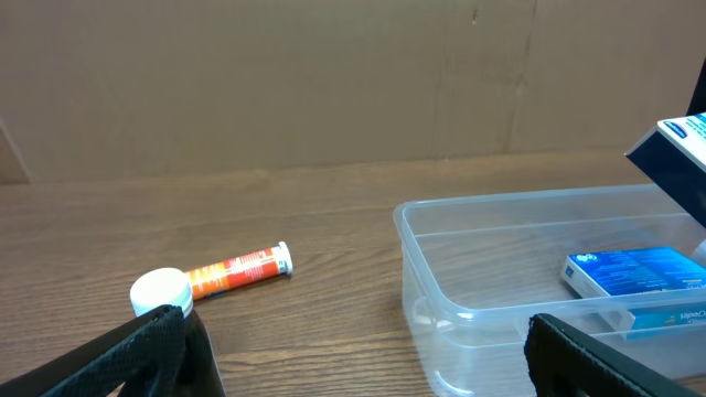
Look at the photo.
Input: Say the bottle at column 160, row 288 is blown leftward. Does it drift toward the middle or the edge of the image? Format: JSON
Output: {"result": "the edge"}
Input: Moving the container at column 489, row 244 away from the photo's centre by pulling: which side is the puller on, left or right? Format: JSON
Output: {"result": "right"}
